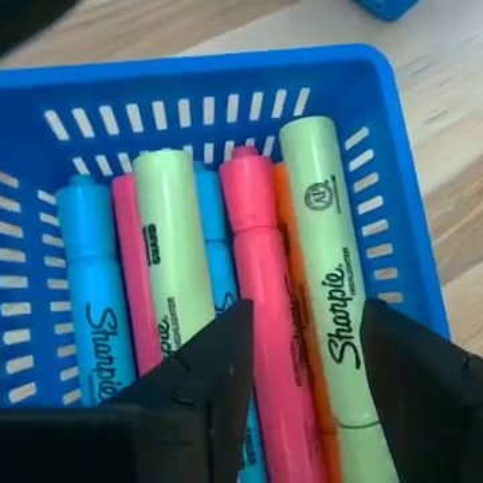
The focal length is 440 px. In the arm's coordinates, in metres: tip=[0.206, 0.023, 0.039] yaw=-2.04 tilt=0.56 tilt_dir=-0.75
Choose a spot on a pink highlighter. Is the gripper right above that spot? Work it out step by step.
Pink highlighter: pixel (285, 400)
Going straight down, the gripper lands at: (294, 322)
Offset right in the picture ≈ -0.003 m
Offset up in the picture ≈ -0.023 m
Picture right, in the arm's axes = (cos(yaw), sin(yaw)) = (cos(-2.04), sin(-2.04)) = (-0.452, -0.892)
Picture up, in the arm's axes = (-sin(yaw), cos(yaw)) = (0.892, -0.452)
Move = offset right × picture right + offset up × picture up = -0.003 × (-0.452, -0.892) + (-0.023) × (0.892, -0.452) = (-0.019, 0.013) m
Goal = tip + move = (0.206, 0.023) + (-0.019, 0.013) = (0.187, 0.036) m
Distance to move = √((-0.019)² + 0.013²) = 0.023 m
Lined up (within 0.02 m)? 0.023 ≥ 0.02, so no
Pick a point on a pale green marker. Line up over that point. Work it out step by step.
Pale green marker: pixel (309, 134)
Going straight down, the gripper lands at: (294, 322)
Offset right in the picture ≈ 0.001 m
Offset up in the picture ≈ 0.052 m
Picture right, in the arm's axes = (cos(yaw), sin(yaw)) = (cos(-2.04), sin(-2.04)) = (-0.452, -0.892)
Picture up, in the arm's axes = (-sin(yaw), cos(yaw)) = (0.892, -0.452)
Move = offset right × picture right + offset up × picture up = 0.001 × (-0.452, -0.892) + 0.052 × (0.892, -0.452) = (0.046, -0.024) m
Goal = tip + move = (0.206, 0.023) + (0.046, -0.024) = (0.252, -0.001) m
Distance to move = √(0.046² + (-0.024)²) = 0.052 m
Already lined up (within 0.02 m)? 0.052 ≥ 0.02, so no
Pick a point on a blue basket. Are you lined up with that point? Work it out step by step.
Blue basket: pixel (36, 125)
Going straight down, the gripper lands at: (294, 322)
Offset right in the picture ≈ -0.073 m
Offset up in the picture ≈ 0.051 m
Picture right, in the arm's axes = (cos(yaw), sin(yaw)) = (cos(-2.04), sin(-2.04)) = (-0.452, -0.892)
Picture up, in the arm's axes = (-sin(yaw), cos(yaw)) = (0.892, -0.452)
Move = offset right × picture right + offset up × picture up = -0.073 × (-0.452, -0.892) + 0.051 × (0.892, -0.452) = (0.078, 0.042) m
Goal = tip + move = (0.206, 0.023) + (0.078, 0.042) = (0.284, 0.065) m
Distance to move = √(0.078² + 0.042²) = 0.089 m
Lined up (within 0.02 m)? 0.089 ≥ 0.02, so no
